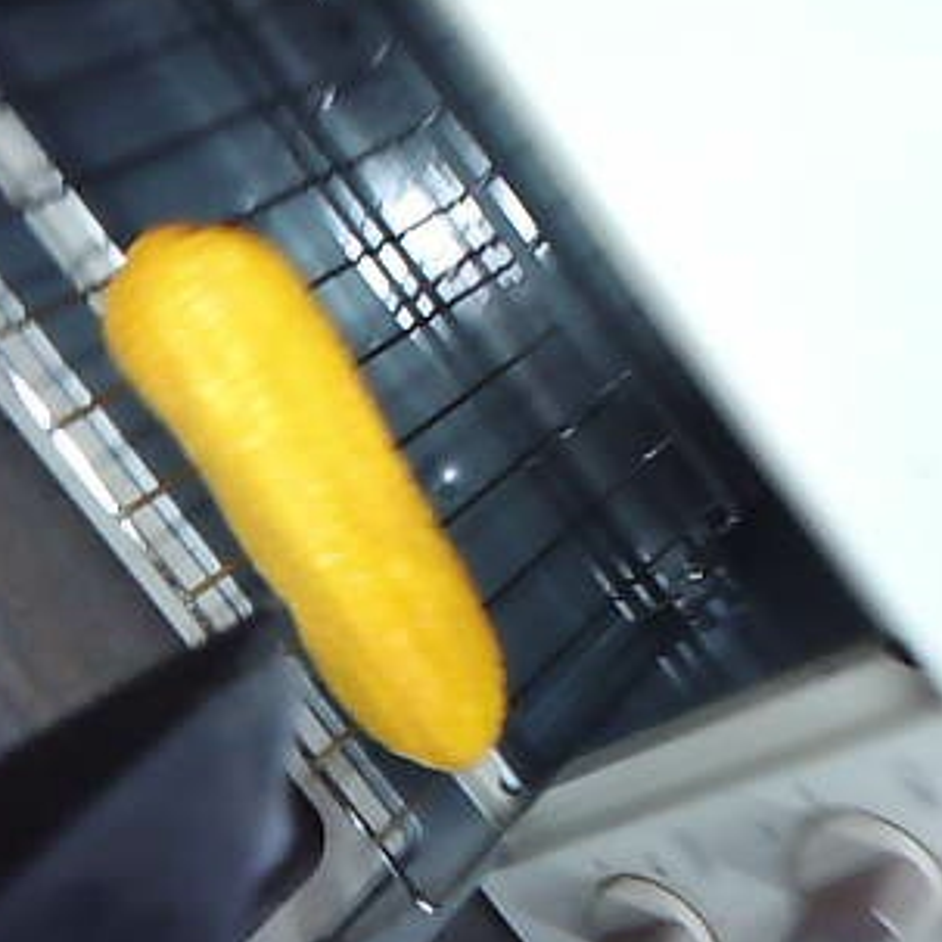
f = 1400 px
Input: What gripper opening do I need for the corn at pixel [303, 492], in inches?
Output: It measures about 1.5 in.
Input: how far apart the oven at pixel [906, 129] and the corn at pixel [303, 492]
Measure in inches.
Output: I'd say 6.4 in.
